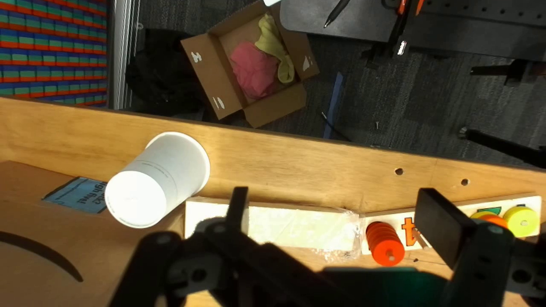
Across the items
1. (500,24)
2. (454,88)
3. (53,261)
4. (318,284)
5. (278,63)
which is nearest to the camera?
(318,284)

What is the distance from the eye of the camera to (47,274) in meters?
0.250

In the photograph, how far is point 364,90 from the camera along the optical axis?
49.33 inches

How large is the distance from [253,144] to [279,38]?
0.732 m

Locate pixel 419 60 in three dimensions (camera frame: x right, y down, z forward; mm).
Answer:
(559, -366, 1206)

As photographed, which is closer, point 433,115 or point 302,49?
point 302,49

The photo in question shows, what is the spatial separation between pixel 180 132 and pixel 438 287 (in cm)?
35.0

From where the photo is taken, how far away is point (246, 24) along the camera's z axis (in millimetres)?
1029

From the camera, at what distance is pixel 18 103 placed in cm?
39.8

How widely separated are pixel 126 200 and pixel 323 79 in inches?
42.19

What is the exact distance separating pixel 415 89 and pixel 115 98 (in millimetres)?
1127

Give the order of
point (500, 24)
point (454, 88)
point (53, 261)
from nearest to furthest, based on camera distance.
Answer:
point (53, 261)
point (500, 24)
point (454, 88)

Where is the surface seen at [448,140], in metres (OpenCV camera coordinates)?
(0.711, -0.059, 1.281)

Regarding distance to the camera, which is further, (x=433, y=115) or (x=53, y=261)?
(x=433, y=115)

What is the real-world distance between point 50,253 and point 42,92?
2.315 feet

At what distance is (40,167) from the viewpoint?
1.380ft

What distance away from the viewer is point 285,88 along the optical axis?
1.093 metres

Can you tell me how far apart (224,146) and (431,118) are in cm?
112.0

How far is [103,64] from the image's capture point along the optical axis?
1.030 meters

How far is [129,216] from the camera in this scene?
302mm

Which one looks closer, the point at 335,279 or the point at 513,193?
the point at 335,279

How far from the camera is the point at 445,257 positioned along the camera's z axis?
135 millimetres

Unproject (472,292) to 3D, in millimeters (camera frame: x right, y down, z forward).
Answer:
(48, 34, 77)
